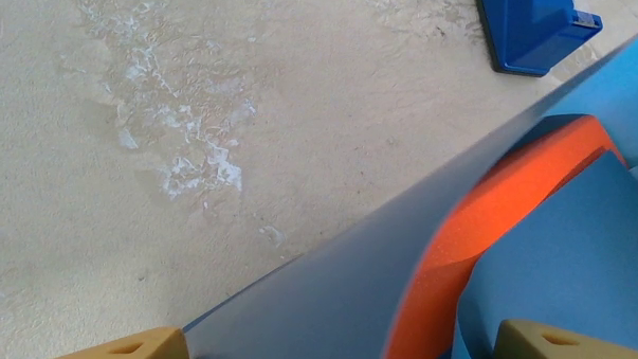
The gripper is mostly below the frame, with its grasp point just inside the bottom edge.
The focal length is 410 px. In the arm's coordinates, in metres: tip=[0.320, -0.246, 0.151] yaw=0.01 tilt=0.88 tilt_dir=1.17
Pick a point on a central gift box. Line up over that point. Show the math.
Central gift box: at (455, 248)
Going straight down, the gripper lands at: (337, 341)
Error right in the image ≈ 0.024 m
Error up in the image ≈ 0.021 m
Image right, in the arm's axes = (cos(yaw), sin(yaw)) = (cos(0.01), sin(0.01)) = (1.000, 0.010)
Image up, in the arm's axes = (-sin(yaw), cos(yaw)) = (-0.010, 1.000)
Move = error right × image right + error up × image up = 0.024 × (1.000, 0.010) + 0.021 × (-0.010, 1.000) = (0.024, 0.021) m
Goal = tip + move = (0.320, -0.246) + (0.024, 0.021) = (0.344, -0.225) m
Distance to move = √(0.024² + 0.021²) = 0.032 m
Lined up to begin with (within 0.02 m)? 0.032 ≥ 0.02, so no
